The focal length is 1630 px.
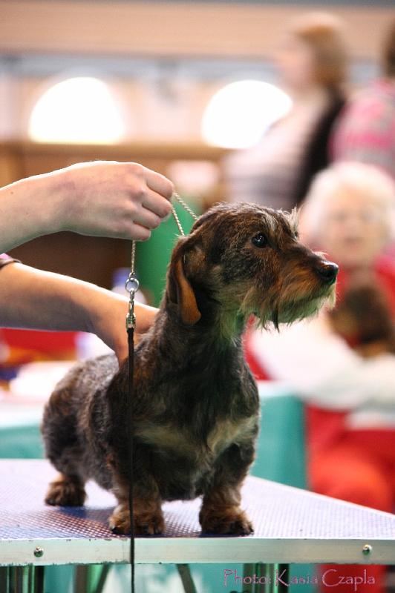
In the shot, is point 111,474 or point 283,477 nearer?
point 111,474

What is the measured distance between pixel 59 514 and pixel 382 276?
297cm

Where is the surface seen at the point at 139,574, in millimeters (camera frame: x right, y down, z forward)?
(-131, 636, 3724)

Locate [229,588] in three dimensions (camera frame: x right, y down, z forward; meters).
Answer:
(0.06, 0.50, 2.78)

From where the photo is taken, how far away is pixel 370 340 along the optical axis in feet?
16.8

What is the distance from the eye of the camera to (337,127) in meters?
6.60

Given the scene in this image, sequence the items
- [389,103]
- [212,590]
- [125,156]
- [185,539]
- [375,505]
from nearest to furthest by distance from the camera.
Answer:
[185,539], [212,590], [375,505], [389,103], [125,156]

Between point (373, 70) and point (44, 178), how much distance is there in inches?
562

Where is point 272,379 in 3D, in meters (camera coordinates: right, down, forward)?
(0.24, 0.27, 5.19)

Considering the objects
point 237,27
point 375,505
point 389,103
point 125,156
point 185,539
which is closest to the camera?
point 185,539

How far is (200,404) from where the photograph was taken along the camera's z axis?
2272mm

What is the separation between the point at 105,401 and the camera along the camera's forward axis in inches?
95.0

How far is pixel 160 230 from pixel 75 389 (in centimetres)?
490

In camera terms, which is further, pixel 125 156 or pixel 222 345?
pixel 125 156

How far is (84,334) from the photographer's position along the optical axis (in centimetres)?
766

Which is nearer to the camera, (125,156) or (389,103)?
(389,103)

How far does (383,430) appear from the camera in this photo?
497cm

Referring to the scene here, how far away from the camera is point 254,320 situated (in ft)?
7.86

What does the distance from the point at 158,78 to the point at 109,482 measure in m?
13.6

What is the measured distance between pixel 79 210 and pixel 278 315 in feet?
1.03

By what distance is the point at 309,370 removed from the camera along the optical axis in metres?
4.90

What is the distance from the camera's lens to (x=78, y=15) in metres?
15.5

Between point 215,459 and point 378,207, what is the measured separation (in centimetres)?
311
